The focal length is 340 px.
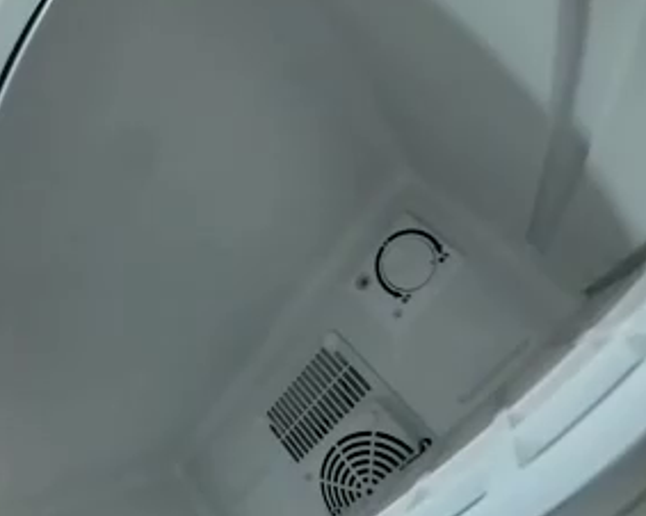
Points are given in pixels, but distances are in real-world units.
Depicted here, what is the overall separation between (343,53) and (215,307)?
141mm

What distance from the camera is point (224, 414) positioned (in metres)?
0.259

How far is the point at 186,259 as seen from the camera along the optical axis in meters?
0.158

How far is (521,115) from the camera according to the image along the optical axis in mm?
93

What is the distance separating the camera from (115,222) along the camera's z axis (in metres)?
0.124

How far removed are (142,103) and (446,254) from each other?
0.174 m

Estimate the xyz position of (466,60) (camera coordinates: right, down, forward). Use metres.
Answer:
(0.039, -0.056, 0.091)

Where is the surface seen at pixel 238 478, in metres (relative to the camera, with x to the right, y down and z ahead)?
(-0.072, 0.182, 0.241)

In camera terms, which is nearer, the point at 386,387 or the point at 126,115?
the point at 126,115

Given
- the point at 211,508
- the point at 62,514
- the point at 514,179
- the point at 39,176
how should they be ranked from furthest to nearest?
the point at 211,508
the point at 62,514
the point at 514,179
the point at 39,176

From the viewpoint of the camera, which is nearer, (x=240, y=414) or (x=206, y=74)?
(x=206, y=74)

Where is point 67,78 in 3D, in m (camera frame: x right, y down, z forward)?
(-0.073, -0.058, 0.088)

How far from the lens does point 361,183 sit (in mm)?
210

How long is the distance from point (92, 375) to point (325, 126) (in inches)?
6.70

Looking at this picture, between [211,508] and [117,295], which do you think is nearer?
[117,295]

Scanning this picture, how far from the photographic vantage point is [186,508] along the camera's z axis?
0.240 m

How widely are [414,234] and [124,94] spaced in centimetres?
17.3

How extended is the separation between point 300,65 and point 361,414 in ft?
0.639

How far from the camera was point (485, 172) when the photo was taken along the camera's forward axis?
14.6cm

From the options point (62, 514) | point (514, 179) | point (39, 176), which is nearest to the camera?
point (39, 176)

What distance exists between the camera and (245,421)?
249 mm

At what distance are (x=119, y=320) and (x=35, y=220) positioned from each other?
65mm

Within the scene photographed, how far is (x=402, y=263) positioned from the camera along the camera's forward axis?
220 millimetres
